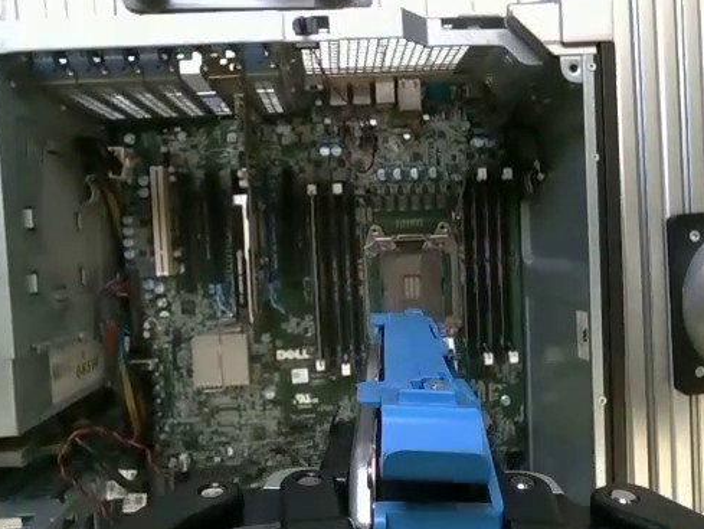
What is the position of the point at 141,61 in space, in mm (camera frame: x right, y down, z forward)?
(-122, -118, 333)

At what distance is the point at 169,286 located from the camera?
46.2 centimetres

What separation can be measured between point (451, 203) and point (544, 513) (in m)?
0.382

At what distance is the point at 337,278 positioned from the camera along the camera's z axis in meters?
0.464

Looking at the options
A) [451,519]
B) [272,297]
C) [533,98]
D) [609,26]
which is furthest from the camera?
[272,297]

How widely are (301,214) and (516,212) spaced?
6.93 inches

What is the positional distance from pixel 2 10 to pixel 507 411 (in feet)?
1.496

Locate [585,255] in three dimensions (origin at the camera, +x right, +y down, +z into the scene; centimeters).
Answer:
(14.0, -0.5, 34.0)

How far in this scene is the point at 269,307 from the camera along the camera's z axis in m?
0.465

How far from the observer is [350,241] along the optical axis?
464mm

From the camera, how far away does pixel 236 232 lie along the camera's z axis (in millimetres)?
395

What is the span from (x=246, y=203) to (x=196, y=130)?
4.21 inches

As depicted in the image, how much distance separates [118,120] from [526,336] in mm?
370

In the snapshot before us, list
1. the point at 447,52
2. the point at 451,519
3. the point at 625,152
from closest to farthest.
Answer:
1. the point at 451,519
2. the point at 447,52
3. the point at 625,152

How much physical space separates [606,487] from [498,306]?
363 millimetres

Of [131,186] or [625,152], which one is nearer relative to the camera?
[131,186]

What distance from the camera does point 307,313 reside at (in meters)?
0.465

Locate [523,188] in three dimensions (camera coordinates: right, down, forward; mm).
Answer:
(139, -62, 461)

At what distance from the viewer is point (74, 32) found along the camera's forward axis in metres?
0.303

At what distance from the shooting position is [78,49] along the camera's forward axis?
1.001ft

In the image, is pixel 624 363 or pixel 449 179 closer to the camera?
pixel 624 363

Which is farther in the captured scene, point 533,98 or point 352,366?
point 352,366

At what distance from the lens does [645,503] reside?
0.343ft
